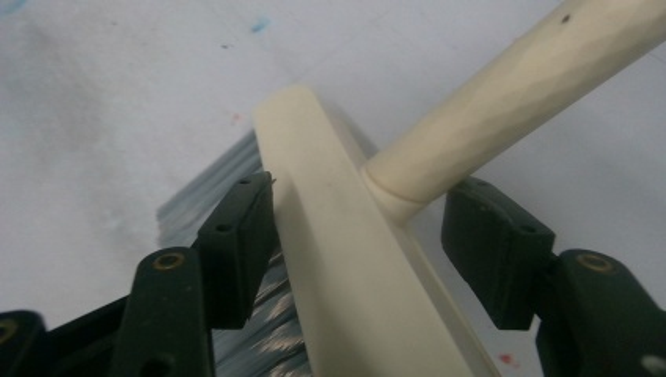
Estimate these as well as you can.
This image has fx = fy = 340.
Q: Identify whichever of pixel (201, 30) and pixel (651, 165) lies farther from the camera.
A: Pixel (201, 30) is further.
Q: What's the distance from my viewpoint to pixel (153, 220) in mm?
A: 165 millimetres from the camera.
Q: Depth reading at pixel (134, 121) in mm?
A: That's 187 millimetres.
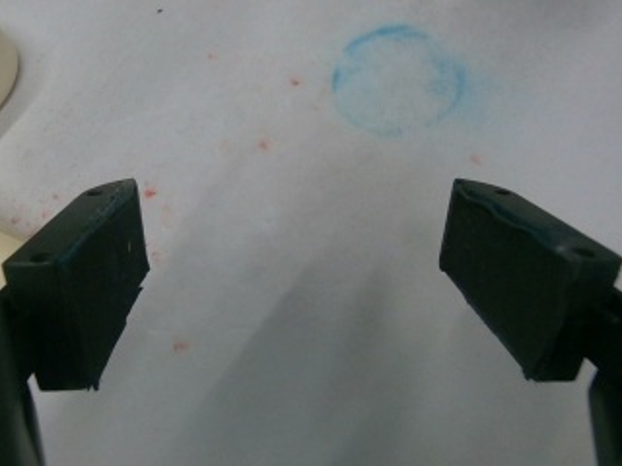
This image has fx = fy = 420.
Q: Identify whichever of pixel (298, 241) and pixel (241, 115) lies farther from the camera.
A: Pixel (241, 115) is further.
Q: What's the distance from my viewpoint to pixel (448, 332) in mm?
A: 120 millimetres from the camera.
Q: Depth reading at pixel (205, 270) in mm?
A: That's 137 millimetres.
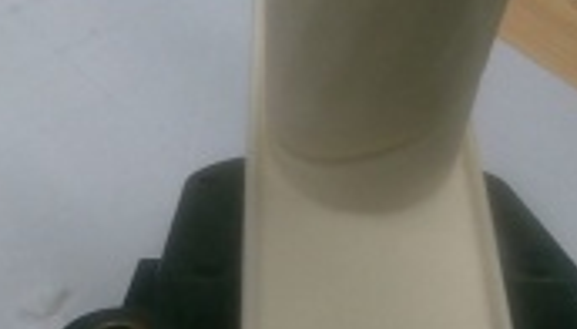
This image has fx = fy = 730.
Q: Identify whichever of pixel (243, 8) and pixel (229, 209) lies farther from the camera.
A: Pixel (243, 8) is further.
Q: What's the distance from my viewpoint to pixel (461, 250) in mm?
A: 84 millimetres from the camera.
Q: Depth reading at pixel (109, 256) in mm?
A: That's 214 millimetres.
